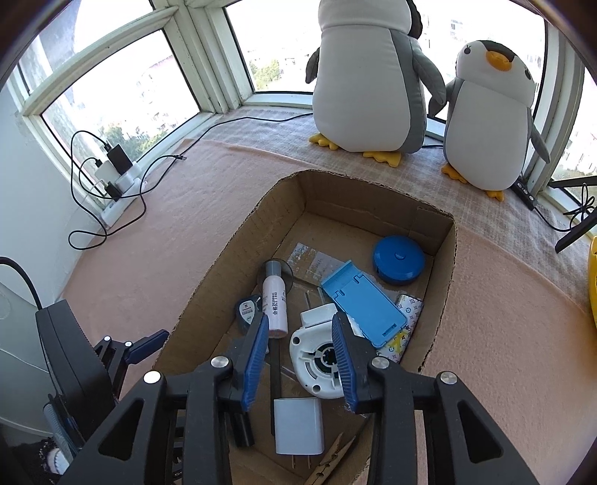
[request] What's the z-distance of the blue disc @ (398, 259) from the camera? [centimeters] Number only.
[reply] 19.5
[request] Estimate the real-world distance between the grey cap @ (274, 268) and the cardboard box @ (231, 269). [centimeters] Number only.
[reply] 4.0
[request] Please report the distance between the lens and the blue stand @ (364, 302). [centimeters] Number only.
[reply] 18.4
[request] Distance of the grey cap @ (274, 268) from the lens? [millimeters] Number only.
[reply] 215
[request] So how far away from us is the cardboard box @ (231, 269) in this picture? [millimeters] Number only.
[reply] 196
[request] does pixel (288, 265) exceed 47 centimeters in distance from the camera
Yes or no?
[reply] no
